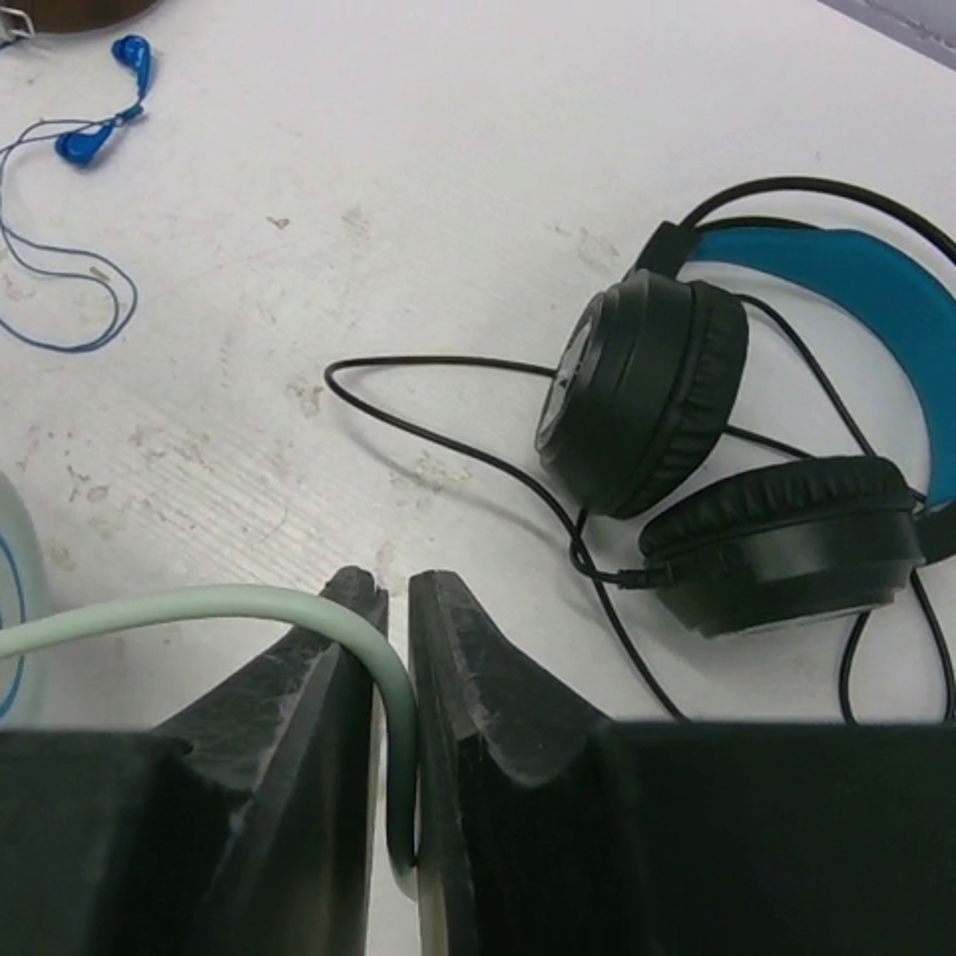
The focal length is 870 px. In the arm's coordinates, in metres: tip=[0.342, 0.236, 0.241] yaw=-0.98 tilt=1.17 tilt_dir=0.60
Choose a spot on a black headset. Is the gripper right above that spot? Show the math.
Black headset: pixel (795, 542)
Where the gripper would land: (405, 679)
Gap right in the picture: about 0.134 m
Gap up in the picture: about 0.039 m
Picture right, in the arm's axes = (cos(yaw), sin(yaw)) = (cos(-0.98), sin(-0.98)) = (0.557, -0.830)
Picture up, in the arm's axes = (-sin(yaw), cos(yaw)) = (0.830, 0.557)
Move = gap right * picture right + gap up * picture up = 0.134 * (0.557, -0.830) + 0.039 * (0.830, 0.557) = (0.107, -0.089) m
Goal = tip + move = (0.342, 0.236) + (0.107, -0.089) = (0.449, 0.147) m
Length of the move = sqrt(0.107^2 + (-0.089)^2) = 0.139 m
Lined up (within 0.02 m)? 0.139 >= 0.02, so no
